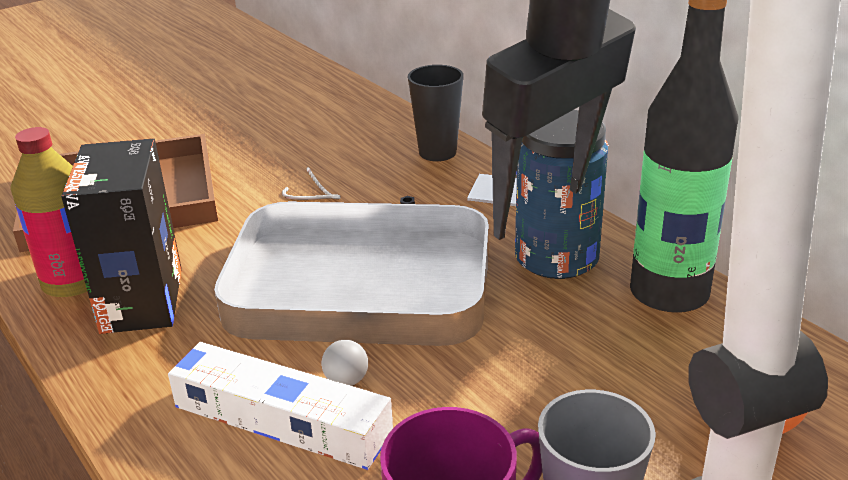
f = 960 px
Could you check which is nearer to the camera, the tray at pixel (357, 274) or the bottle at pixel (685, 171)? Answer in a sentence. Answer: Of the tray at pixel (357, 274) and the bottle at pixel (685, 171), nearest the camera position is the bottle.
Let me know the depth of the cup at pixel (436, 109). Answer in a sentence. Answer: The distance from the camera to the cup at pixel (436, 109) is 111.8 centimeters.
Report the depth value at the point at (476, 398). Answer in a sentence. Answer: The camera sees the point at (476, 398) at a depth of 80.7 centimeters.
Relative to the camera, is the point at (715, 390) farther off than the point at (238, 88)? Return a boolean. Answer: false
Give the depth of the point at (711, 201) relative to the camera. Answer in a sentence. Answer: The photo places the point at (711, 201) at a depth of 83.6 centimeters.
What's the z-distance of the point at (831, 371) from the camera? Answer in a sentence. Answer: The z-distance from the camera to the point at (831, 371) is 82.1 centimeters.
Estimate the true distance between the bottle at pixel (685, 171) and the cup at pixel (436, 109). Answer in a sentence. Answer: distance from the bottle at pixel (685, 171) to the cup at pixel (436, 109) is roughly 37.8 centimeters
Quick one: depth of the point at (161, 238)? Answer in a sentence. Answer: In camera coordinates, the point at (161, 238) has a depth of 88.9 centimeters.
